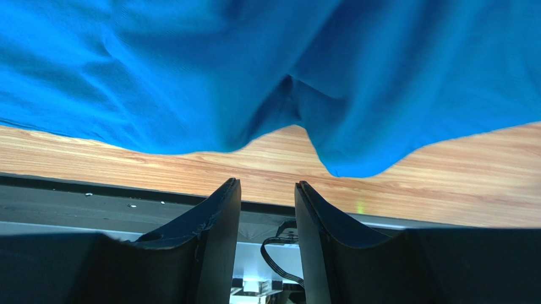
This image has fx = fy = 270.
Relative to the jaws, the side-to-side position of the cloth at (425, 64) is 2.7 in right.
